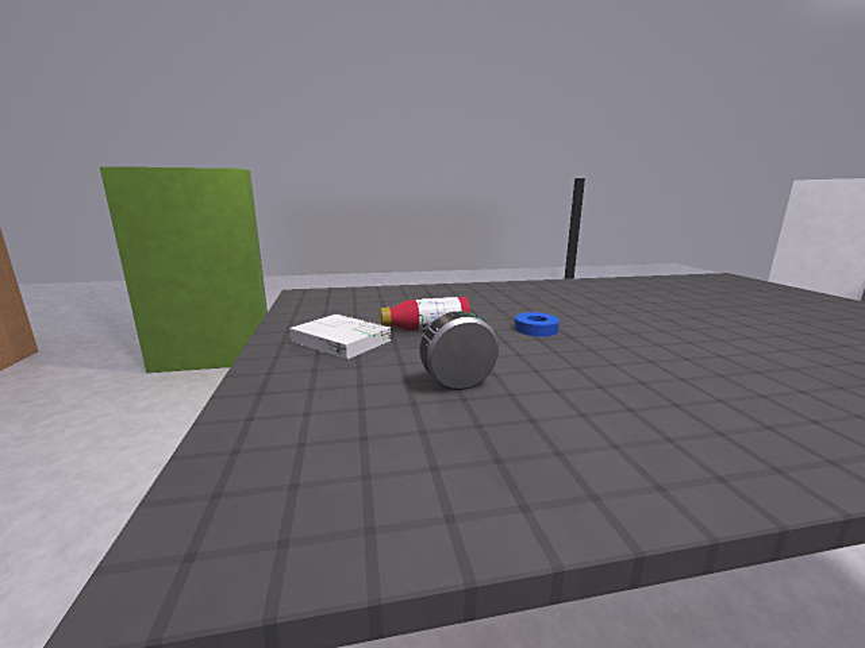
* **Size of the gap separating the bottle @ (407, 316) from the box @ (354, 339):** 1.4 cm
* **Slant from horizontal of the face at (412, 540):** 0°
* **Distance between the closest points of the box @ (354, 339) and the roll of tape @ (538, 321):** 20.3 cm
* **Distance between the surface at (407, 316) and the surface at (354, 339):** 10.8 cm
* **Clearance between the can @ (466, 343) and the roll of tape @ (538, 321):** 17.1 cm
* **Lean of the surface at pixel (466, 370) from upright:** 0°
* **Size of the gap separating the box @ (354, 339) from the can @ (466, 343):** 12.2 cm
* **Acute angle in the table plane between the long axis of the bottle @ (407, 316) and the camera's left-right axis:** 15°
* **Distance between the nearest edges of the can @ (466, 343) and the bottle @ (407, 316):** 16.5 cm
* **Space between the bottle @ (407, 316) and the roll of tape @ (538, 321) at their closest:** 7.3 cm
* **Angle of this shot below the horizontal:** 18°
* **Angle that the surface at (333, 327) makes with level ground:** 0°
